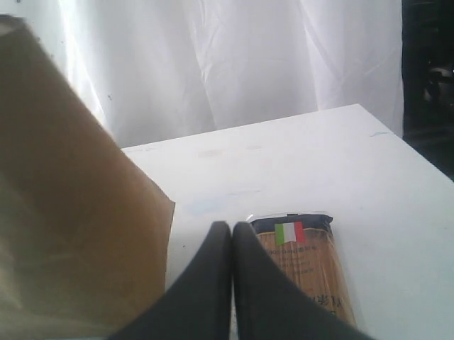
end effector lateral offset to the spaghetti packet at (305, 261) (inches):
3 to the right
the spaghetti packet at (305, 261) up/down offset (gripper frame) (inches):
5 down
remaining stroke from the fingertips to the spaghetti packet at (305, 261) (inches):
6
